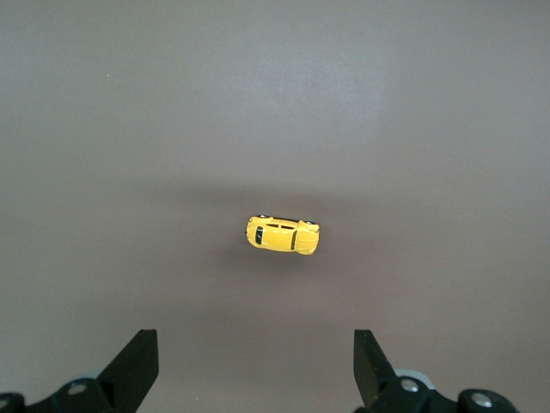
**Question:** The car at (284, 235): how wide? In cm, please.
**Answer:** 4.8

